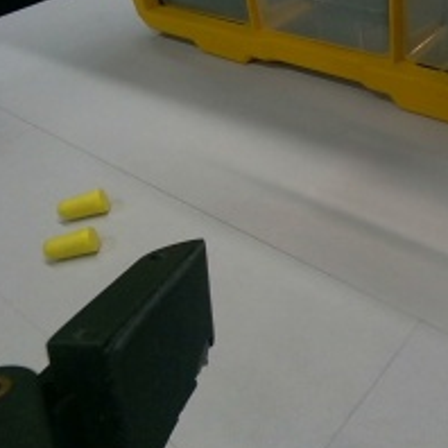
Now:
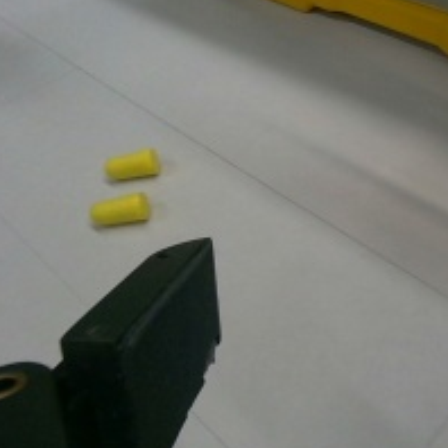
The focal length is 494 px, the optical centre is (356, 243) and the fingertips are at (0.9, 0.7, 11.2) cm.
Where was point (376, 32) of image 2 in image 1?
[308, 76]
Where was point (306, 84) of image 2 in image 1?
[244, 125]
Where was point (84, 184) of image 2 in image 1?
[38, 225]
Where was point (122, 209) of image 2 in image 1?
[74, 242]
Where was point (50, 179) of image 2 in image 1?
[7, 224]
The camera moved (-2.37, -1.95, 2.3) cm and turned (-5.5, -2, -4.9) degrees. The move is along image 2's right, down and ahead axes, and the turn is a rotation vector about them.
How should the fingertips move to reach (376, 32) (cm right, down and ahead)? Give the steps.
In image 1: (308, 76)
Lens distortion: small
With the camera's turn undone = (308, 76) rotated by (5.5, 2, 4.9) degrees = (341, 19)
Parallax in x = 341 − 376 = -35 px
Pixels from centre = 341 − 356 = -15 px
Depth = (focal length × move right − pixels from centre × move ahead) / parallax = (494 × (-2.37) − (-15) × 2.3) / (-35) = (-1170.78 − (-34.5)) / (-35) = -1136.28 / (-35) = 32.5 cm
Right of the camera = (x − centre x) × depth / focal length = (376 − 356) × 32.5 / 494 = 1.3 cm
Down from the camera = (y − centre y) × depth / focal length = (32 − 243) × 32.5 / 494 = -13.9 cm
Offset = (right, down, depth) − fingertips = (1.3, -13.9, 32.5) − (0.9, 0.7, 11.2) = (0.4, -14.6, 21.3) cm
Between the fingers? no
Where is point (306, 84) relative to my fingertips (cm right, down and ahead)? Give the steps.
In image 1: (244, 125)
Lens distortion: small
With the camera's turn undone = (244, 125) rotated by (5.5, 2, 4.9) degrees = (272, 66)
Parallax in x = 272 − 306 = -34 px
Pixels from centre = 272 − 356 = -84 px
Depth = (focal length × move right − pixels from centre × move ahead) / parallax = (494 × (-2.37) − (-84) × 2.3) / (-34) = (-1170.78 − (-193.2)) / (-34) = -977.58 / (-34) = 28.8 cm
Right of the camera = (x − centre x) × depth / focal length = (306 − 356) × 28.8 / 494 = -2.9 cm
Down from the camera = (y − centre y) × depth / focal length = (84 − 243) × 28.8 / 494 = -9.3 cm
Offset = (right, down, depth) − fingertips = (-2.9, -9.3, 28.8) − (0.9, 0.7, 11.2) = (-3.8, -10.0, 17.6) cm
Between the fingers? no
